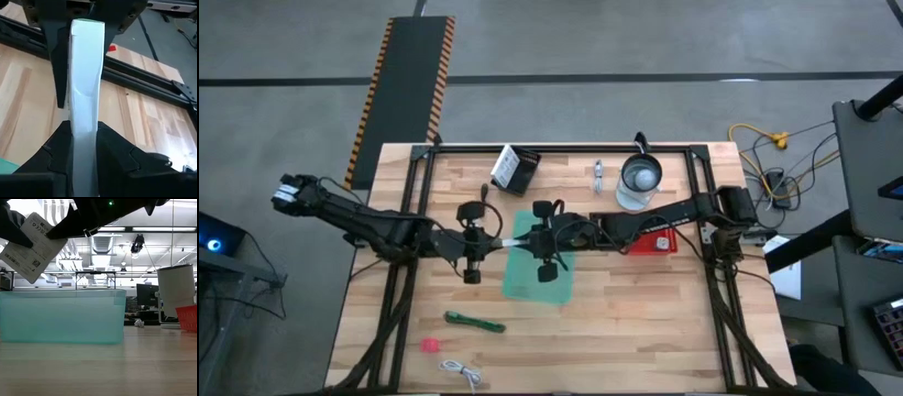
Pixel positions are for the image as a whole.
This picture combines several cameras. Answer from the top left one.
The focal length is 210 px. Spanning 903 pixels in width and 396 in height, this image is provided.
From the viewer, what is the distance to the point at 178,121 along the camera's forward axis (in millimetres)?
527

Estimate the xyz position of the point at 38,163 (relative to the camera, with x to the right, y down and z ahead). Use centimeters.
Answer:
(-1.8, 2.0, 6.2)

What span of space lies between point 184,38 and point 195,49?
0.31 meters

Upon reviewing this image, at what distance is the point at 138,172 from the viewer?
0.06 m

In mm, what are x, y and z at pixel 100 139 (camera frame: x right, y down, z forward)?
(1, 17, 88)

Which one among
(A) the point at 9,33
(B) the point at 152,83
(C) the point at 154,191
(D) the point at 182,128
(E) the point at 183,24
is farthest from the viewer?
(E) the point at 183,24

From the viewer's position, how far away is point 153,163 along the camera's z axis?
6.8 centimetres

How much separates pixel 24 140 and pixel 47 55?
205 mm

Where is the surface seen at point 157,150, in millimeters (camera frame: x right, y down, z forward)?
(110, 99, 426)

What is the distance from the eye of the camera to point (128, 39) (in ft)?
9.30

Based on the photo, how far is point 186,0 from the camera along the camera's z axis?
0.15m

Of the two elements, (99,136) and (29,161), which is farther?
(99,136)

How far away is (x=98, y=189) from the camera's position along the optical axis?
0.308 ft

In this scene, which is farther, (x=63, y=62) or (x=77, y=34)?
(x=63, y=62)

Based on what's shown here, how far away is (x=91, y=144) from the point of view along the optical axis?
9.1 cm

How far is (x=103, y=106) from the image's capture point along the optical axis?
434mm

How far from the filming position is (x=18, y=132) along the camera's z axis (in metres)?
0.30

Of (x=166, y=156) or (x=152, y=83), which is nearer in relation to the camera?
(x=166, y=156)

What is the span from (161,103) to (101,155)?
48.0 centimetres

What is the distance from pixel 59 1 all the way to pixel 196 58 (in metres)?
3.73

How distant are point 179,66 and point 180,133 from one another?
2677mm

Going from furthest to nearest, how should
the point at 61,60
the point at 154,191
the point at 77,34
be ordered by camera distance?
1. the point at 61,60
2. the point at 77,34
3. the point at 154,191

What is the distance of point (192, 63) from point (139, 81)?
301.5cm
